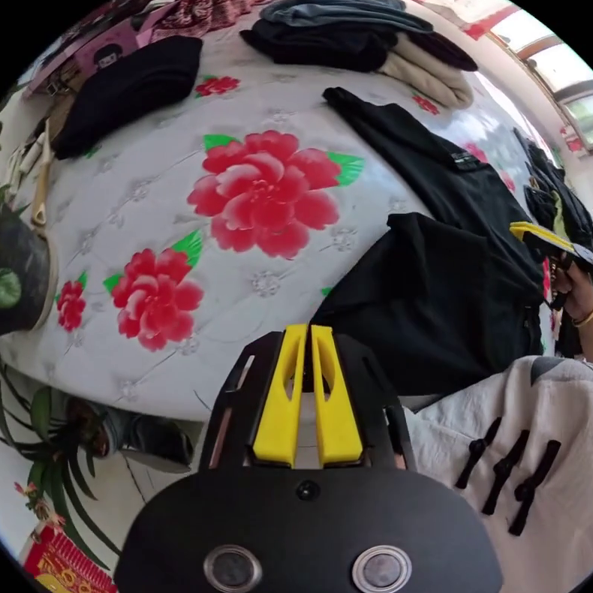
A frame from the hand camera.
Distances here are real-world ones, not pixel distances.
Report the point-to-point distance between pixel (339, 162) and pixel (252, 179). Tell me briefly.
Approximately 0.115m.
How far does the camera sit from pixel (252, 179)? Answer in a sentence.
It's about 0.232m away.
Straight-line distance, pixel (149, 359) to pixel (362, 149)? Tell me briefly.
approx 0.384m
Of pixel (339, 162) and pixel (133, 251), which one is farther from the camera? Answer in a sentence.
Pixel (339, 162) is the more distant one.
